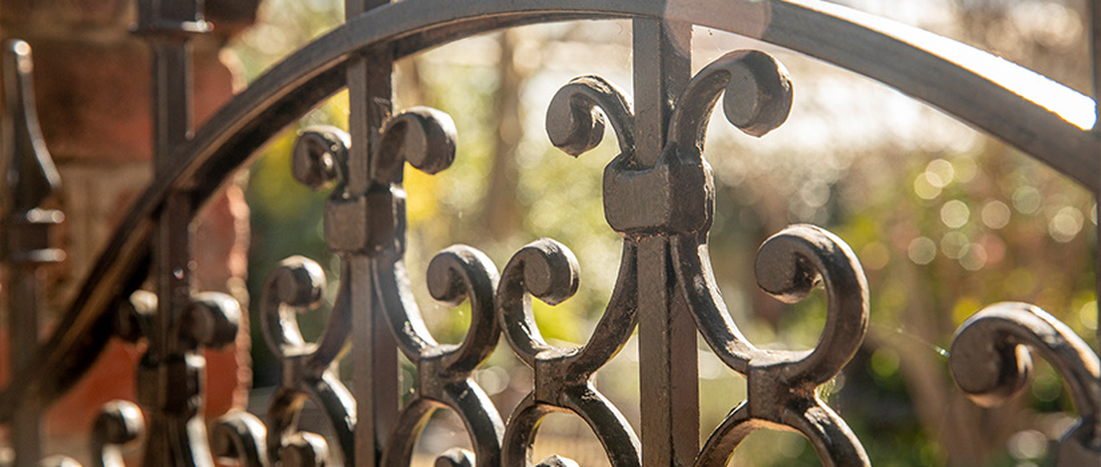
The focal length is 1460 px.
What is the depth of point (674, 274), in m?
0.52
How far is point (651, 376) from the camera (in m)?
0.52
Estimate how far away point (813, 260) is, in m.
0.47
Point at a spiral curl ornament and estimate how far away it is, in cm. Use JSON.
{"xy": [590, 116], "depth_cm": 54.2}
